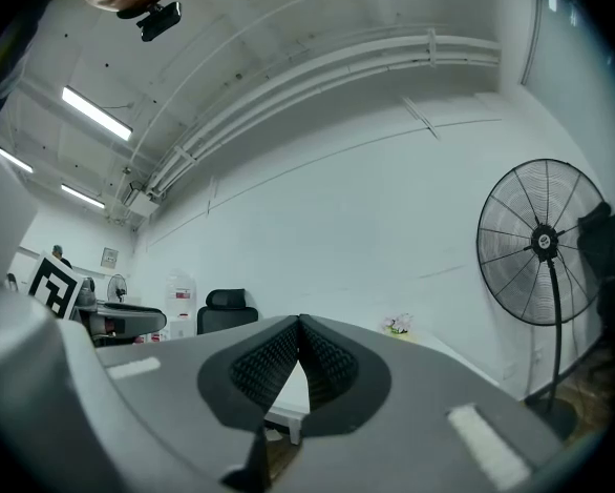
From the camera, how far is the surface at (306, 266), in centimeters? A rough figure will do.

104 cm

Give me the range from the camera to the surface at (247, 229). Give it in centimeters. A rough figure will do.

135 cm

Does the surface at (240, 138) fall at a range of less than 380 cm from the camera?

Yes

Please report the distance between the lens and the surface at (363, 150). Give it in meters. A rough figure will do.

1.10 m

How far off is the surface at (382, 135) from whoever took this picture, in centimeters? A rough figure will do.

107 cm

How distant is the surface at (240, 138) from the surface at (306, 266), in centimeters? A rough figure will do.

223 cm

